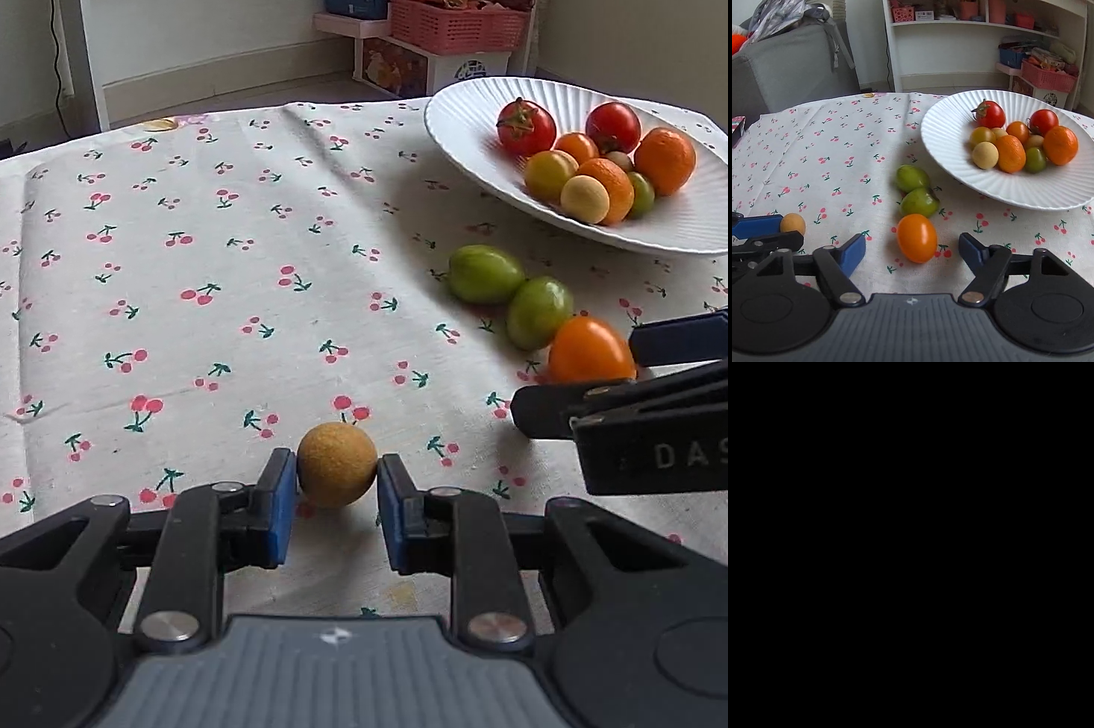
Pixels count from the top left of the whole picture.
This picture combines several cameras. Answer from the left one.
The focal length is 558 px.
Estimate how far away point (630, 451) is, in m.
0.110
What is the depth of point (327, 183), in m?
0.309
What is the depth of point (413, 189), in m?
0.312
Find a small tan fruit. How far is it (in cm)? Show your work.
Location: (335, 465)
Edges: (335, 421), (340, 508)
Apparent size = sqrt((340 - 335)^2 + (508 - 421)^2) = 87 px
Actual size: about 2.5 cm
Depth = focal length * actual size / apparent size = 558 * 2.5 / 87 = 16.0 cm
